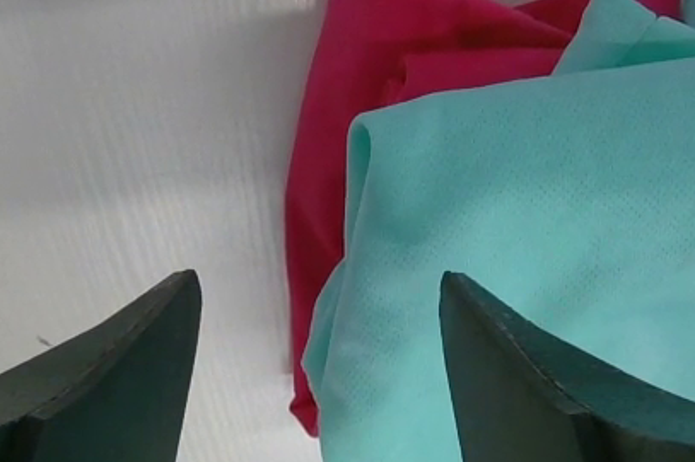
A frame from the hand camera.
> What's the camera depth reading for the cloth near [410, 34]?
A. 8 inches
B. 13 inches
C. 22 inches
A. 8 inches
> I'm aiming for the cloth near [410, 34]: left or right from here?
A. left
B. right
B. right
